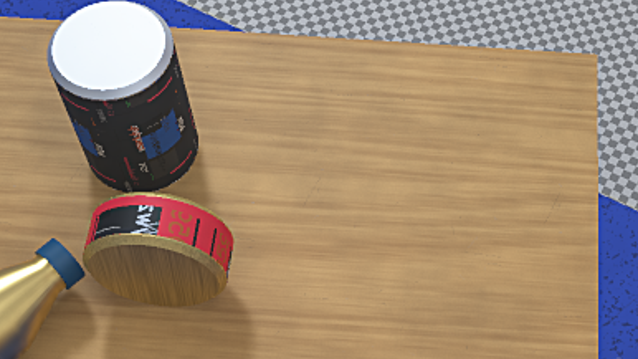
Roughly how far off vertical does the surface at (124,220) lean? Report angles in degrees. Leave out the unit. 74
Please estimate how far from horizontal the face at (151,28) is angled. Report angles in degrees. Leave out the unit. 2
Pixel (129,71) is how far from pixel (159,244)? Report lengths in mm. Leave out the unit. 105
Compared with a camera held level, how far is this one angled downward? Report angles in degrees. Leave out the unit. 57
